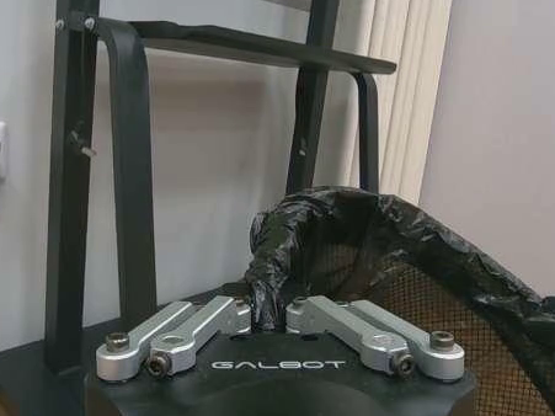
1. From this vantage point, how far off is the surface at [206, 79]?
The depth is 90.9 cm.
2. how far away is the surface at [36, 225] from the camera in this shot
74.4 cm.
3. depth from camera for the surface at [543, 171]
It's about 117.8 cm away.
4. Between the surface at [528, 174] and the surface at [185, 49], which is at greater depth?
That would be the surface at [528, 174].
